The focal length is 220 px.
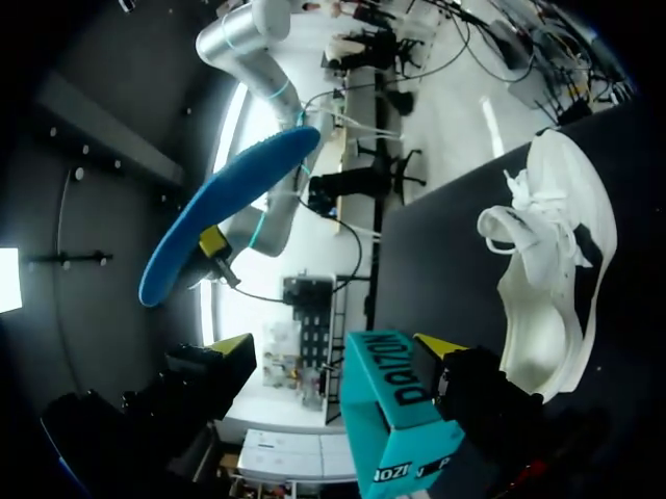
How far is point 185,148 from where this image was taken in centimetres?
250.0

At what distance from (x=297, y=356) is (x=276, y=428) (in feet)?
4.444

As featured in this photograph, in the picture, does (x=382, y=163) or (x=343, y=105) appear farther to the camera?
(x=343, y=105)

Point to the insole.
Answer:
(229, 212)

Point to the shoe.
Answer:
[552, 271]

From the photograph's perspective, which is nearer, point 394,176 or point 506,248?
point 506,248

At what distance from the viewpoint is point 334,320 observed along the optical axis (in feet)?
9.261

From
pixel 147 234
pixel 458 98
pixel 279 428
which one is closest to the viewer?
pixel 458 98

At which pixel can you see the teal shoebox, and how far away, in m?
(401, 416), 0.247 m

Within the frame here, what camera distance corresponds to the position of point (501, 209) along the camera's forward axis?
0.113 meters

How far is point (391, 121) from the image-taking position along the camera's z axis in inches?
110.81

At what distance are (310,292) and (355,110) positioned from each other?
299.5 cm

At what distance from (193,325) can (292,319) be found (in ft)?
5.087

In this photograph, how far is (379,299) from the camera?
2.764 ft

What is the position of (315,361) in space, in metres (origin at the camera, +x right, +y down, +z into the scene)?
(-0.248, 1.459, 2.772)

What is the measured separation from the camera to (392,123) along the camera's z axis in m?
2.776

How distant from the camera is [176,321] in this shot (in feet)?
8.560

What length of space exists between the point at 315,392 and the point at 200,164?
3.968 meters

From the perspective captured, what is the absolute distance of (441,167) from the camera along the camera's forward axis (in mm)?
1635

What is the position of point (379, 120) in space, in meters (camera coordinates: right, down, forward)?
(0.794, -2.366, 3.268)
